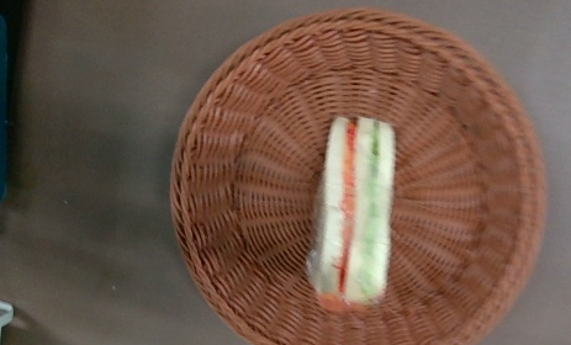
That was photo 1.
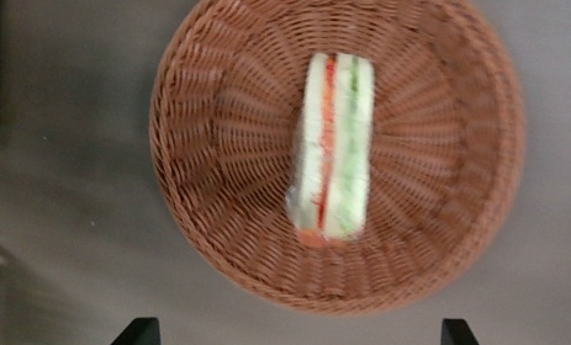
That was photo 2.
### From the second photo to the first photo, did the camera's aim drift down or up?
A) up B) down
A) up

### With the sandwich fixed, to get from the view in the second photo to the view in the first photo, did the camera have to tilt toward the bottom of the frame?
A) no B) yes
A) no

